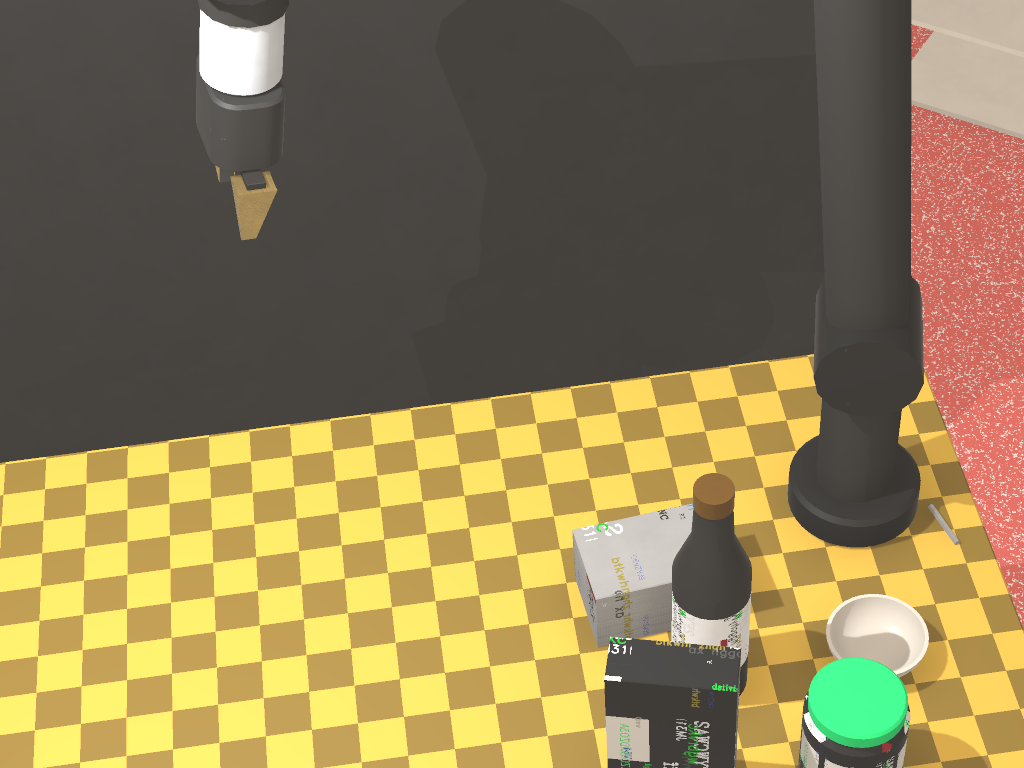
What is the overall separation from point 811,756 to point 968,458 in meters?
1.179

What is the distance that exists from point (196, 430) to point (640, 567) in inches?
29.94

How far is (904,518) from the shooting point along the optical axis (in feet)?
5.502

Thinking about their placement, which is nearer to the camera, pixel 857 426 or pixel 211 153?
pixel 211 153

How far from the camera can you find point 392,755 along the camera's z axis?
1.571 m

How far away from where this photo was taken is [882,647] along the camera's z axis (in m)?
1.611

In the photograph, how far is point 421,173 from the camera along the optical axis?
1989 mm

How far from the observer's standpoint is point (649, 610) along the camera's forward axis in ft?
5.287

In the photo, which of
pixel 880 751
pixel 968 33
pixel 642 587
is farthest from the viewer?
pixel 968 33

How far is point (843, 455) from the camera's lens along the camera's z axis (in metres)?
1.640

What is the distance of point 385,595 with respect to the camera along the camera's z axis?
5.513 feet

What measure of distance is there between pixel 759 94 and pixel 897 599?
0.585 m

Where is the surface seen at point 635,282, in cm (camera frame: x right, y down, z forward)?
(13.1, -10.8, 213.4)

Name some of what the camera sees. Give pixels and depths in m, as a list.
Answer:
- bowl (878, 632): 1.621 m
- jar (854, 717): 1.449 m

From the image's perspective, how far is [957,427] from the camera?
8.621 feet

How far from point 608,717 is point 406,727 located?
20.6 centimetres

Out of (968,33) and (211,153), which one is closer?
(211,153)

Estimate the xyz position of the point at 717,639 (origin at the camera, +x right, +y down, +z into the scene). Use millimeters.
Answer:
(156, 193, 1519)
